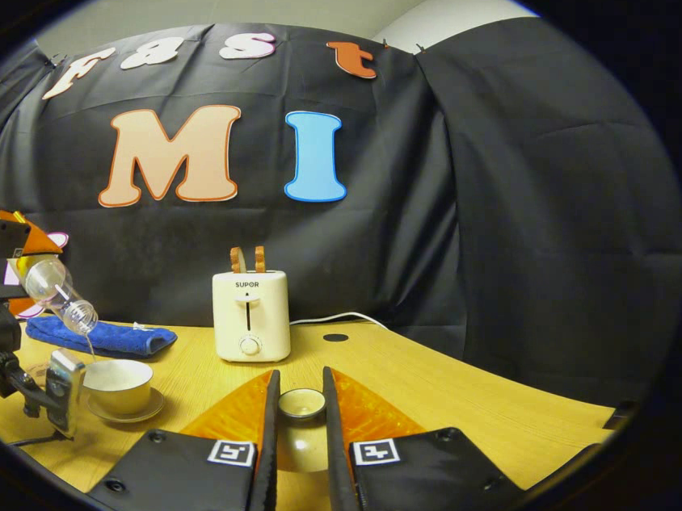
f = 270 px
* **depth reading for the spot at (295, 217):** 71.6 cm
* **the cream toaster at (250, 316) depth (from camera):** 41.0 cm
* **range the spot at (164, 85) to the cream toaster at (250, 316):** 83.6 cm
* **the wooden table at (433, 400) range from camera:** 27.6 cm
